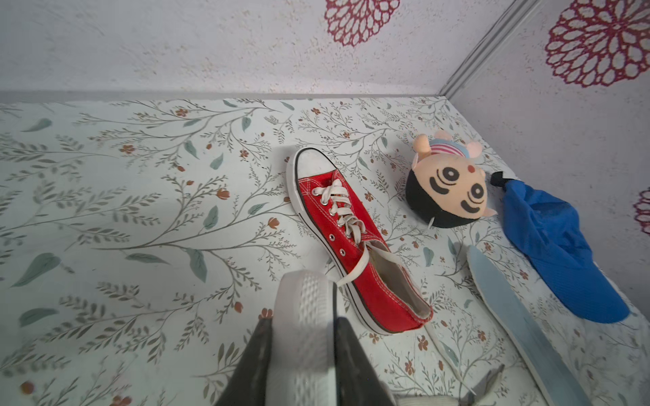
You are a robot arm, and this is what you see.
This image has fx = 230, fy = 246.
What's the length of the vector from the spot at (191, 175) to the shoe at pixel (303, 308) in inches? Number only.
10.1

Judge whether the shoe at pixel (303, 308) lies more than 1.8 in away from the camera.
yes

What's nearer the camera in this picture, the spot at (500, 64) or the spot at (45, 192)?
spot at (45, 192)

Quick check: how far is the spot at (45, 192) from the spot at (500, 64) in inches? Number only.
37.7

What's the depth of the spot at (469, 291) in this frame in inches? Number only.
13.4

